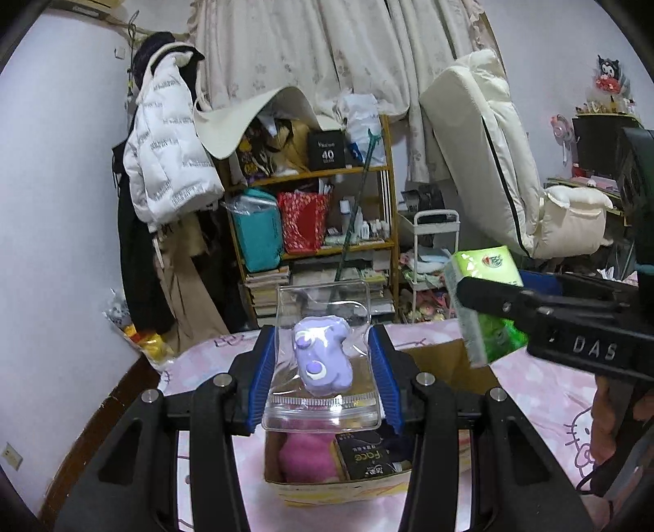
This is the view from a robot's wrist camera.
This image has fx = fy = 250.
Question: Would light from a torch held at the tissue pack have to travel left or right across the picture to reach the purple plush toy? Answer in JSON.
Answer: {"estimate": "left"}

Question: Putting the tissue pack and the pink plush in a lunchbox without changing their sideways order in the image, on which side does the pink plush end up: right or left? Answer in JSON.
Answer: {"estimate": "left"}

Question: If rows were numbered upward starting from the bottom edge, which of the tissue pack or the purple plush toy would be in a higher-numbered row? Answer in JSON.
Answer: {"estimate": "the tissue pack"}

